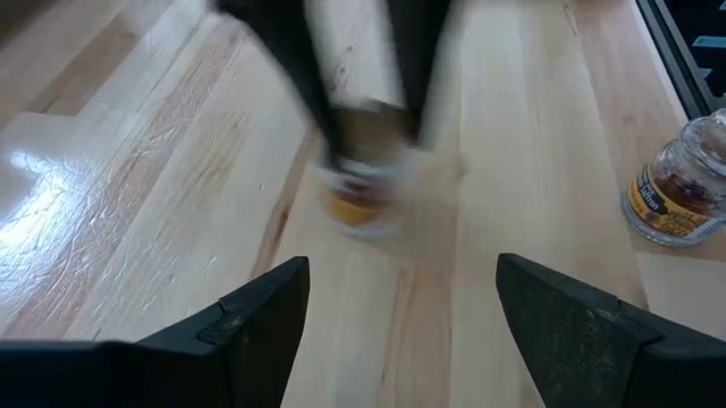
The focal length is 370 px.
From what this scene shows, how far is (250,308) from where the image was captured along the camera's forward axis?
0.071 meters

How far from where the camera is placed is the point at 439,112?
0.800ft

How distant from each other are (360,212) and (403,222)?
3.3 cm

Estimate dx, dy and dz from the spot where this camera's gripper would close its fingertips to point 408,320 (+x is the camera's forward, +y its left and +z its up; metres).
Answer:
(0.060, -0.010, -0.033)

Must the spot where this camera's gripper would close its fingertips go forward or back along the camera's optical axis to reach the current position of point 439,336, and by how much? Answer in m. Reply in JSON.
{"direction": "forward", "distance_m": 0.056}

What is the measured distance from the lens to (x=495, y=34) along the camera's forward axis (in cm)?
28.9

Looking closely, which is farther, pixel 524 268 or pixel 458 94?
pixel 458 94

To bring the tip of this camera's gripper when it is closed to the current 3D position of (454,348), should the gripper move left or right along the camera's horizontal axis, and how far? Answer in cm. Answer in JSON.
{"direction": "right", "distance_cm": 2.9}

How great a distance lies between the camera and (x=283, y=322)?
0.272 ft

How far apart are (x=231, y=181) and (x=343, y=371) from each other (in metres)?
0.127

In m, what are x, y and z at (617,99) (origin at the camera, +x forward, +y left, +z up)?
(0.244, -0.169, 0.072)

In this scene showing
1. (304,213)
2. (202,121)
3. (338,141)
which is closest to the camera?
(338,141)

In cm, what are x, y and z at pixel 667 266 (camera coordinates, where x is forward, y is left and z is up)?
(17.8, -14.8, -2.9)

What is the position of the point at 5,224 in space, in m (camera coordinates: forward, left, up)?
(0.209, 0.207, -0.010)

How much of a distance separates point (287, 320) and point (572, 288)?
0.064 metres

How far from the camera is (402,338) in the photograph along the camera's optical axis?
166 millimetres

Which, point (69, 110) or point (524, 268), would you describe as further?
point (69, 110)

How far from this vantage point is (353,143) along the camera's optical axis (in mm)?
149

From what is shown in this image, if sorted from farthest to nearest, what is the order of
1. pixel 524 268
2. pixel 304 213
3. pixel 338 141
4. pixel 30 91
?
pixel 30 91, pixel 304 213, pixel 338 141, pixel 524 268

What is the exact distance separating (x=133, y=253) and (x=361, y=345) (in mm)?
132

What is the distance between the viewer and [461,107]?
0.246m

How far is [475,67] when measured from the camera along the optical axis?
26.8 centimetres

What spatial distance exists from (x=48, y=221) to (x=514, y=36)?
1.119 feet

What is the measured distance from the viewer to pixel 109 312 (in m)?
0.178

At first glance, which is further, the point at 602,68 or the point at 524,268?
the point at 602,68

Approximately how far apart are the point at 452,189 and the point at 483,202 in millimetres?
19

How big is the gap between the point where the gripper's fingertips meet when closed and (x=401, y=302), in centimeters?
7.1
